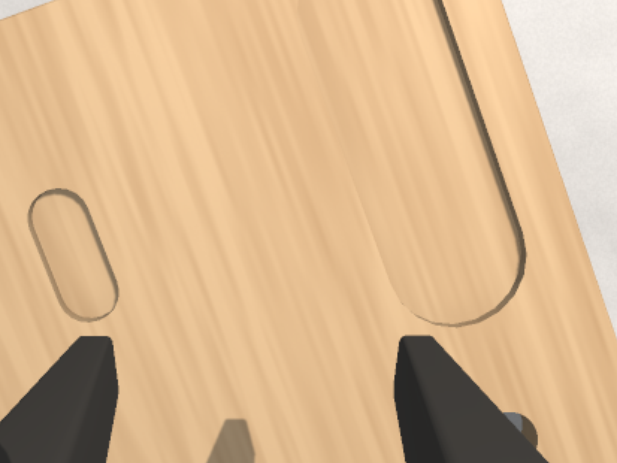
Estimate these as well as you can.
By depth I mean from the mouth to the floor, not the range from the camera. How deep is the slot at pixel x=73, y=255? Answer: 0.4 cm
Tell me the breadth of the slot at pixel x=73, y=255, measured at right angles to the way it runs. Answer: 1.6 cm
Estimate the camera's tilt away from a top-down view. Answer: 10°
